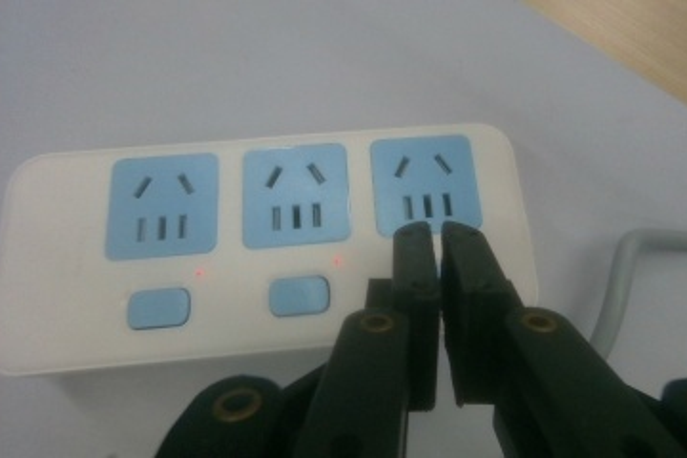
The blue switch button seen at (x=159, y=306): how long, in millimetres?
=> approx. 18 mm
Find the true width of the blue switch button seen at (x=159, y=306). Give it in millimetres.
=> approx. 11 mm
